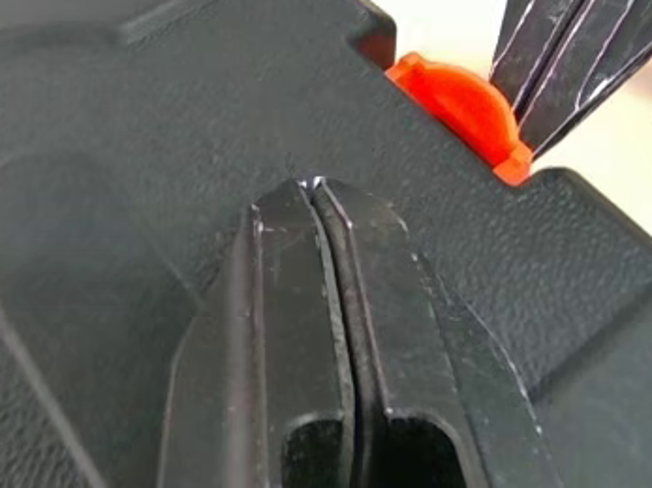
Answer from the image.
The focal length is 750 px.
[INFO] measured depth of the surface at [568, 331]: 10.9 centimeters
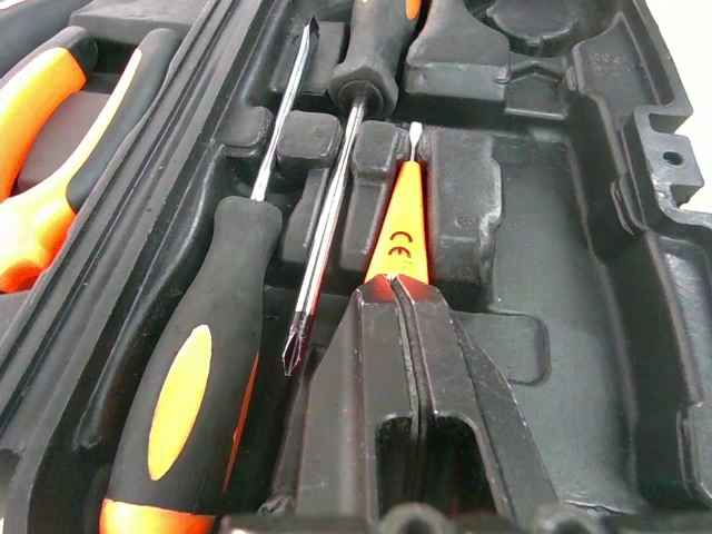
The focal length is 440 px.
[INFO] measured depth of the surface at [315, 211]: 11.7 centimeters
